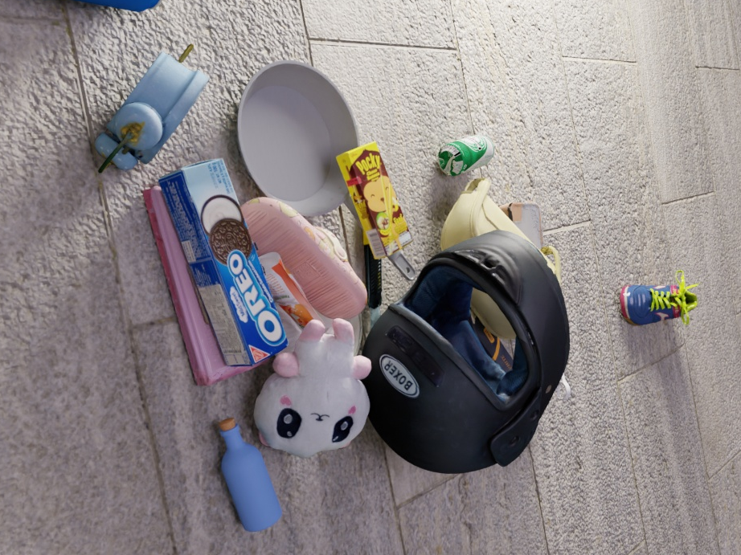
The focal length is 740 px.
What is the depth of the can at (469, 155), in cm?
118.8
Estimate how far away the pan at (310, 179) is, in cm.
98.6
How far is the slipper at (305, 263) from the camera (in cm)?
91.5
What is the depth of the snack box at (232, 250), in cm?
81.5
